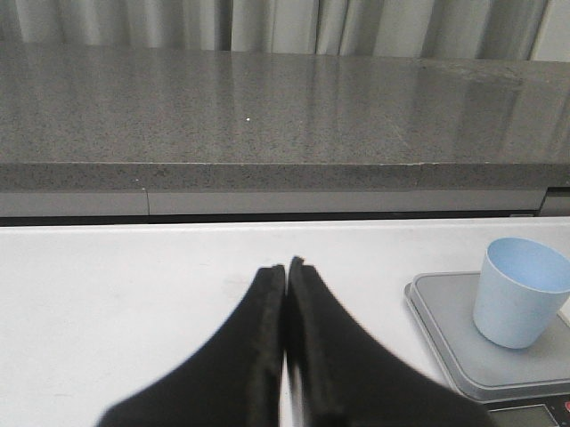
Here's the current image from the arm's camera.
- Which one is farther, camera-wise: the point at (30, 136) or the point at (230, 21)? Use a full sentence.
- Of the point at (30, 136) and the point at (230, 21), the more remote from the camera is the point at (230, 21).
- From where the camera stands, is the point at (310, 385) or the point at (36, 29) closer? Use a full sentence.
- Between the point at (310, 385) and the point at (36, 29), the one that comes first in depth is the point at (310, 385).
- Any cup in view?
- yes
